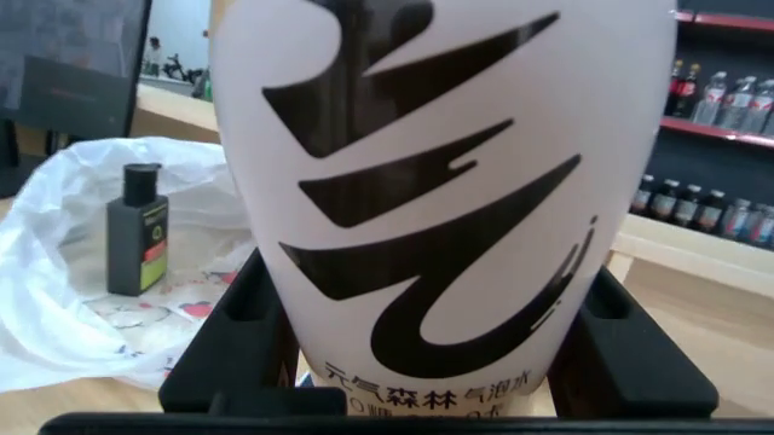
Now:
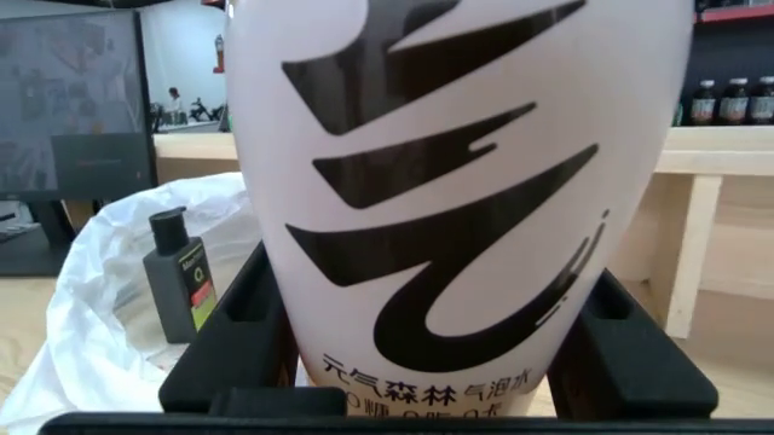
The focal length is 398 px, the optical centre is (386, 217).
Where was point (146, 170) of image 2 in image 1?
[122, 117]
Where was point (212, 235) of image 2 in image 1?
[178, 197]
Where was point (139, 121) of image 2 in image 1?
[129, 68]
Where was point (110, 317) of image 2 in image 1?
[55, 253]
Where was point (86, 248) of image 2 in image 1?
[48, 178]
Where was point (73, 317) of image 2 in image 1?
[18, 244]
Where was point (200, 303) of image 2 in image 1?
[151, 260]
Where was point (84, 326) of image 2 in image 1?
[27, 256]
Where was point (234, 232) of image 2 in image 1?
[199, 201]
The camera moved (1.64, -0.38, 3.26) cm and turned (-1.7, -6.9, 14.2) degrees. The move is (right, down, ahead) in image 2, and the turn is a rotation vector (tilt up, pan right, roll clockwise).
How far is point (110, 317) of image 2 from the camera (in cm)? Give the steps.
In image 1: (55, 253)
Lens distortion: small
With the camera's turn undone = (55, 253) rotated by (1.7, 6.9, -14.2) degrees = (145, 306)
Disparity in x = 145 - 110 = 35 px
Pixels from centre = 145 - 386 = -241 px
Depth = (focal length × move right - pixels from centre × move ahead) / disparity = (398 × 1.64 - (-241) × 3.26) / 35 = (652.72 - (-785.66)) / 35 = 1438.38 / 35 = 41.1 cm
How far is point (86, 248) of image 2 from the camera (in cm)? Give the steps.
In image 1: (48, 178)
Lens distortion: small
With the camera's turn undone = (48, 178) rotated by (1.7, 6.9, -14.2) degrees = (122, 241)
Disparity in x = 122 - 86 = 36 px
Pixels from centre = 122 - 386 = -264 px
Depth = (focal length × move right - pixels from centre × move ahead) / disparity = (398 × 1.64 - (-264) × 3.26) / 36 = (652.72 - (-860.64)) / 36 = 1513.36 / 36 = 42.0 cm
